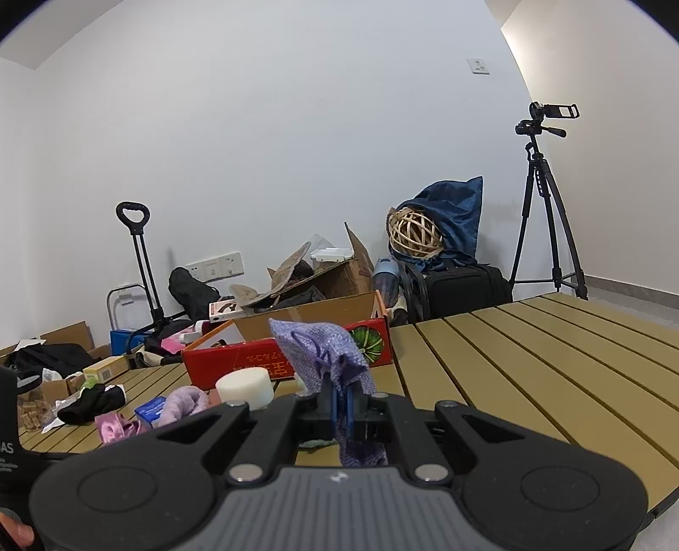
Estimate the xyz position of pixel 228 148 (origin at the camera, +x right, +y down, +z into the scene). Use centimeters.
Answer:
(-46.3, -64.9, 112.4)

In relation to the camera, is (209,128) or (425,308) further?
(209,128)

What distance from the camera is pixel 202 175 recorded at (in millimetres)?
1147

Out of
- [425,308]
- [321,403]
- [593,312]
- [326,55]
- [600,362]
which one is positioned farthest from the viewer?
[326,55]

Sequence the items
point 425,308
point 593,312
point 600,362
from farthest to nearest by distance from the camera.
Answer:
point 425,308 → point 593,312 → point 600,362

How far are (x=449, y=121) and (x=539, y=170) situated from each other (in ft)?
1.49

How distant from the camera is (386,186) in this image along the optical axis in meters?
1.15

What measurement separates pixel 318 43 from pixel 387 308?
121.1cm

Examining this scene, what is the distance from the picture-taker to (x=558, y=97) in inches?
60.62

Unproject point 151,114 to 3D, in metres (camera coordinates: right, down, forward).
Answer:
(-0.897, -0.904, 1.081)

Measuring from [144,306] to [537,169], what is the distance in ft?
5.50

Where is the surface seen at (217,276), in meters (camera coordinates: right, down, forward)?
(-0.510, -0.121, 1.228)

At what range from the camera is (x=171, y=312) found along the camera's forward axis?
1.24 metres

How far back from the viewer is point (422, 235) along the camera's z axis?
39.16 inches

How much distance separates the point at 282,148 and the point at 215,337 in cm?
87.0

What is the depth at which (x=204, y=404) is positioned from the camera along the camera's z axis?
32.6cm

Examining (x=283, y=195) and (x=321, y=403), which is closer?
(x=321, y=403)

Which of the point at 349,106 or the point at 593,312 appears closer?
the point at 593,312

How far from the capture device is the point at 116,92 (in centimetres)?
104.3

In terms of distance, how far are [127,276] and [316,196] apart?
951mm

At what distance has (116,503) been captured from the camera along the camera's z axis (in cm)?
3.7

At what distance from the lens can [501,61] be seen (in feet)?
3.28

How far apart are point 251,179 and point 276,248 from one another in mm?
304
